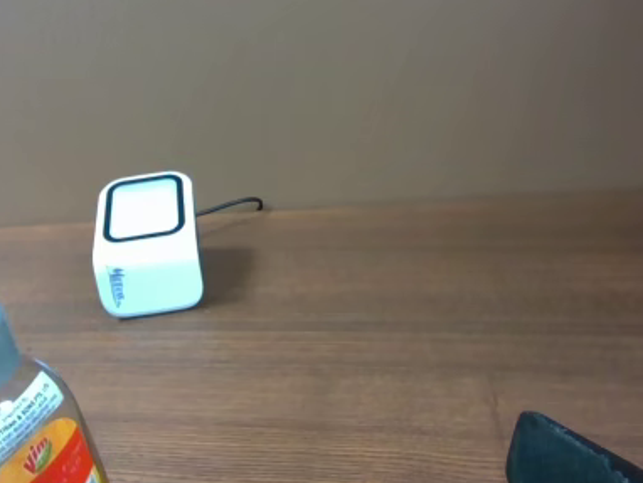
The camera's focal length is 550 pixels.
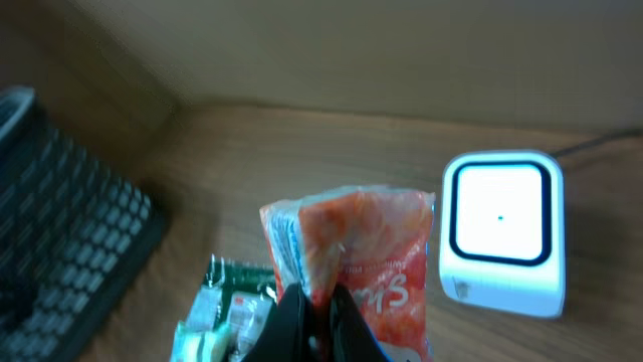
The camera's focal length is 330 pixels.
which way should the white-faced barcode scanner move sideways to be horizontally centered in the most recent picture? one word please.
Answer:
left
